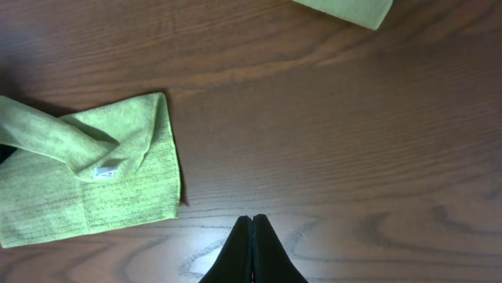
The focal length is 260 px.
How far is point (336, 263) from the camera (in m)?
0.297
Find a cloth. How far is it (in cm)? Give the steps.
Location: (89, 173)
Endpoints: (87, 111), (90, 233)
Size in pixels = √((90 − 87)² + (233 − 111)²) = 122 px
Physical size ≈ 17.1 cm
Distance from the camera = focal length × physical size ÷ size in pixels = 260 × 17.1 ÷ 122 = 36.4 cm
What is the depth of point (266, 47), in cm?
31.1
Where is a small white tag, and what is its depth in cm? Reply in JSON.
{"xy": [105, 172], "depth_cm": 34.9}
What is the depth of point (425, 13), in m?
0.279
